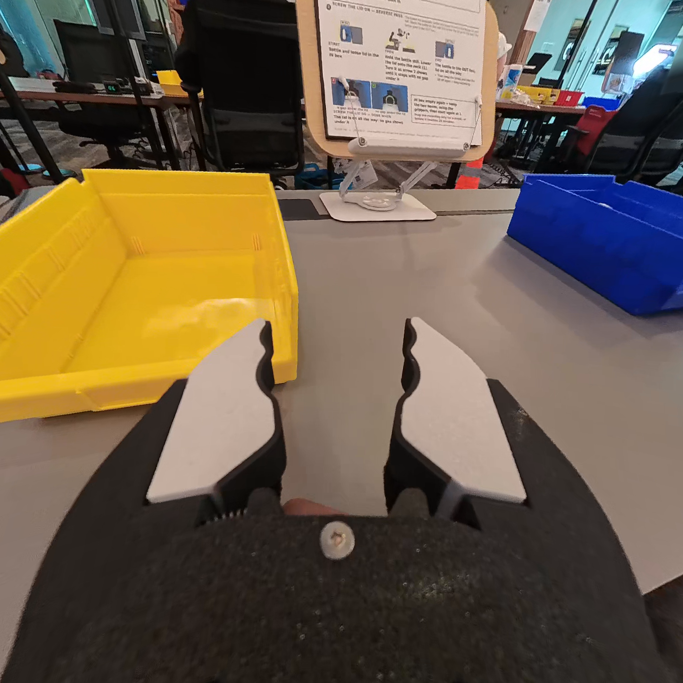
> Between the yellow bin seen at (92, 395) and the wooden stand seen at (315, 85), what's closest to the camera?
The yellow bin.
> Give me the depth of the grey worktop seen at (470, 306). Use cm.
37 centimetres.
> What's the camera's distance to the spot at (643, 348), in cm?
34 centimetres.
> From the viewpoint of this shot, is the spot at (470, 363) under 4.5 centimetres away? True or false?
False.
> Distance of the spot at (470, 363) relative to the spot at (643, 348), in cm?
39 centimetres.
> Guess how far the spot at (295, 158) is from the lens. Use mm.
1631 millimetres.
